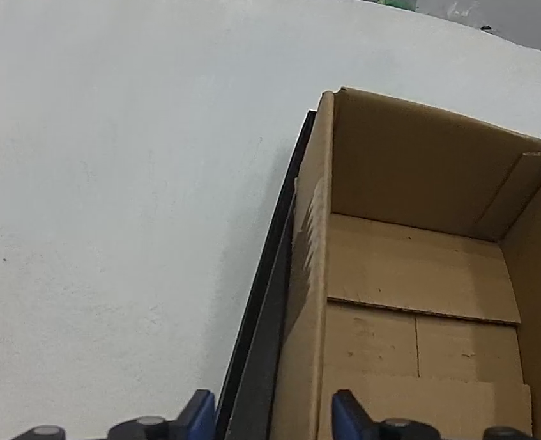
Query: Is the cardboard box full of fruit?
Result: No, the cardboard box looks empty.
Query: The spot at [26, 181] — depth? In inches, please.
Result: Approximately 13.4 inches.
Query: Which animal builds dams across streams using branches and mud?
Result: Beavers build dams out of branches and mud.
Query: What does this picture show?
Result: It shows an open, empty cardboard box on a white surface, with something black along its left side and dark gripper fingers at the bottom edge.
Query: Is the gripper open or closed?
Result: The gripper looks open, with a gap between its fingers.
